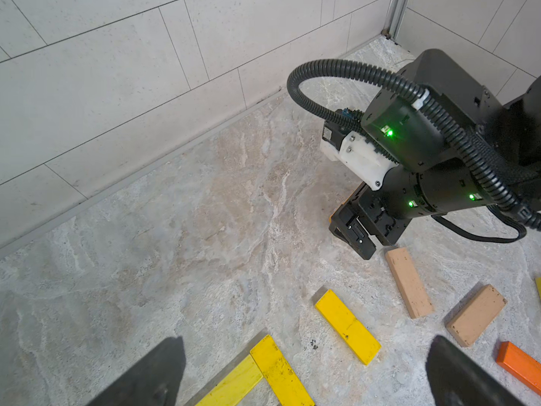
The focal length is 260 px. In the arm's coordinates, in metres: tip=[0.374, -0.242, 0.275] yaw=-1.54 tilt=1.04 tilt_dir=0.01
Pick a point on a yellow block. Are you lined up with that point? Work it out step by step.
Yellow block: pixel (337, 314)
Going straight down, the gripper lands at: (299, 365)
Gap right in the picture: about 0.049 m
Gap up in the picture: about 0.052 m
Picture right, in the arm's axes = (cos(yaw), sin(yaw)) = (cos(-1.54), sin(-1.54)) = (0.031, -1.000)
Picture up, in the arm's axes = (-sin(yaw), cos(yaw)) = (1.000, 0.031)
Move = gap right * picture right + gap up * picture up = 0.049 * (0.031, -1.000) + 0.052 * (1.000, 0.031) = (0.054, -0.047) m
Target = tip + move = (0.374, -0.242) + (0.054, -0.047) = (0.428, -0.289) m
Distance to move = sqrt(0.054^2 + (-0.047)^2) = 0.072 m
Lined up (within 0.02 m)? 0.072 >= 0.02, so no
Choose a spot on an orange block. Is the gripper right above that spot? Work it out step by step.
Orange block: pixel (523, 366)
Going straight down, the gripper lands at: (299, 365)
Gap right in the picture: about 0.280 m
Gap up in the picture: about -0.004 m
Picture right, in the arm's axes = (cos(yaw), sin(yaw)) = (cos(-1.54), sin(-1.54)) = (0.031, -1.000)
Picture up, in the arm's axes = (-sin(yaw), cos(yaw)) = (1.000, 0.031)
Move = gap right * picture right + gap up * picture up = 0.280 * (0.031, -1.000) + (-0.004) * (1.000, 0.031) = (0.005, -0.280) m
Target = tip + move = (0.374, -0.242) + (0.005, -0.280) = (0.379, -0.522) m
Distance to move = sqrt(0.005^2 + (-0.280)^2) = 0.280 m
Lined up (within 0.02 m)? 0.280 >= 0.02, so no
